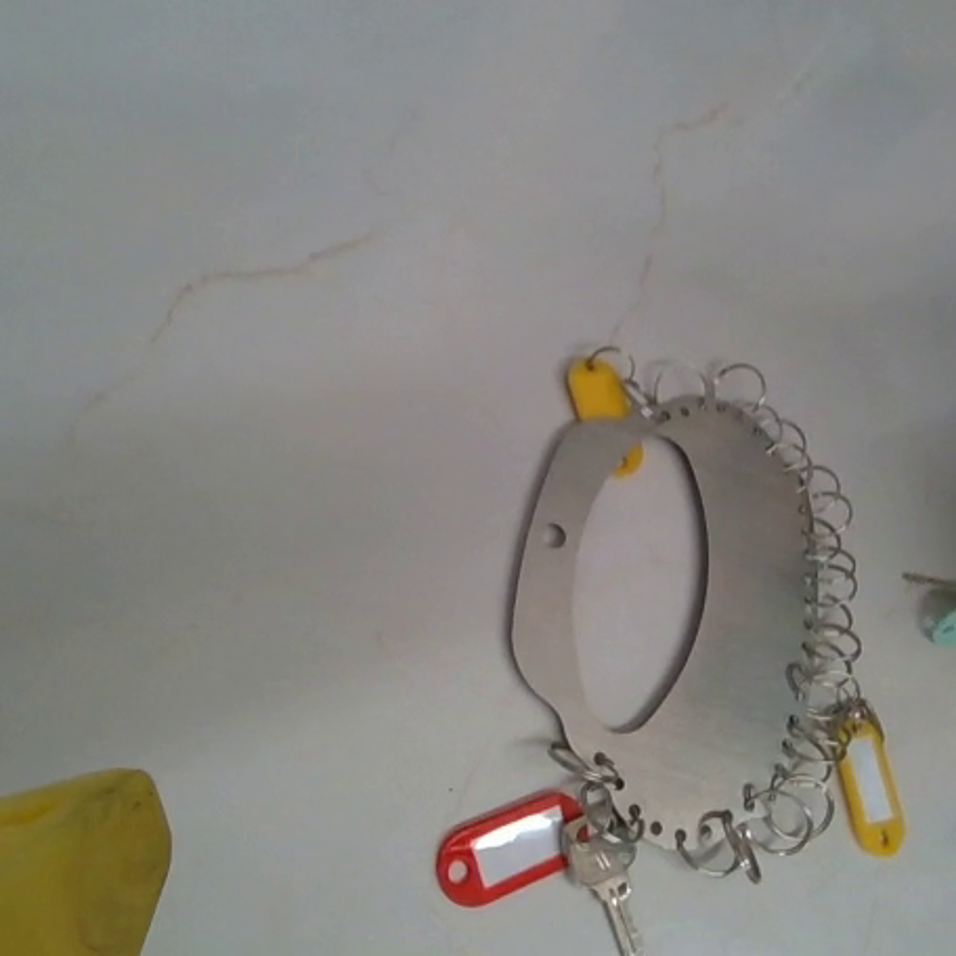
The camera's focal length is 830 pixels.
If arms enter from the left and right edges of the photo and the nearer arm always does the grasp, should the left arm take the yellow-tagged key at pixel (866, 789)? Format: JSON

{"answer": "no"}

On the horizontal interval spanning the centers of the yellow-tagged key at pixel (866, 789) and the red-tagged key at pixel (510, 848), which end, left or right, is the yellow-tagged key at pixel (866, 789) at? Format: JSON

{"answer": "right"}

